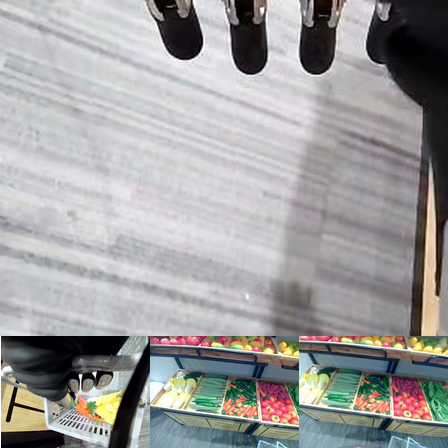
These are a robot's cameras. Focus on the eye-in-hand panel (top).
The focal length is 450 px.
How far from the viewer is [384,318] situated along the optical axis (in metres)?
0.64

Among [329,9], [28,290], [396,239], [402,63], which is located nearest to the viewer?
[402,63]

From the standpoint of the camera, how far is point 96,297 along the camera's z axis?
57.5 cm

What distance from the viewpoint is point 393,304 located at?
64.7 cm

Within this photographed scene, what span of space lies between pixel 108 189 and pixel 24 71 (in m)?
0.20

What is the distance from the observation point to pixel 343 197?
693mm

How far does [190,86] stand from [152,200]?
0.625ft

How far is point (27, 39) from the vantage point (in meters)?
0.68

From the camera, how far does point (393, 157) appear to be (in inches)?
29.27

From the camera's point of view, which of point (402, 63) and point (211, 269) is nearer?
point (402, 63)

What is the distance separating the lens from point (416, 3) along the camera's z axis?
0.06 m

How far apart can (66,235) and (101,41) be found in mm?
290

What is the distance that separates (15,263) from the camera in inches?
22.54

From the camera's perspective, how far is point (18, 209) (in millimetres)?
595

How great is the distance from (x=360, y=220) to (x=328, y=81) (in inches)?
9.84

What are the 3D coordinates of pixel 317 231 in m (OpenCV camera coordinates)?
(0.141, 0.097, 0.663)

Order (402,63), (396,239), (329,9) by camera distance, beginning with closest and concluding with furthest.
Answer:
(402,63) < (329,9) < (396,239)

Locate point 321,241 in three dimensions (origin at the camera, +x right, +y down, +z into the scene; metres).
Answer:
(0.147, 0.110, 0.659)

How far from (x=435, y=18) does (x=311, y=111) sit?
2.298 feet

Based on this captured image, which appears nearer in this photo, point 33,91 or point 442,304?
point 442,304

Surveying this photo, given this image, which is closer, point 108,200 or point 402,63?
point 402,63

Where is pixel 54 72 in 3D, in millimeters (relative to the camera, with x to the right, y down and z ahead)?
(-227, -130, 669)

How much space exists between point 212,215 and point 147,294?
13.3 centimetres
